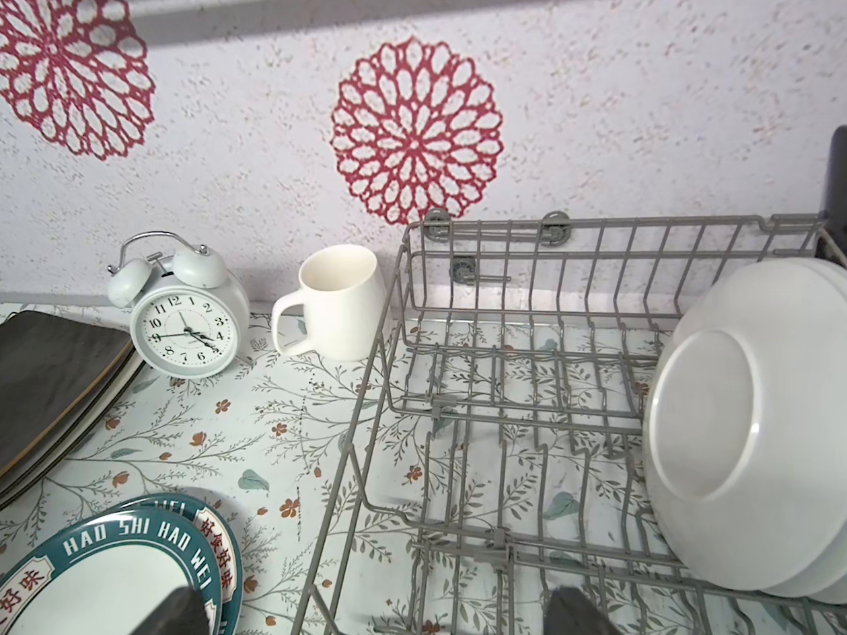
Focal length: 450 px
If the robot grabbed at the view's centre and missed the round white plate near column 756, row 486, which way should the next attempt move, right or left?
Right.
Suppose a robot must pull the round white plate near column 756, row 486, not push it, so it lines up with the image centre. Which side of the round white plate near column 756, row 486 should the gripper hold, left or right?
Left.
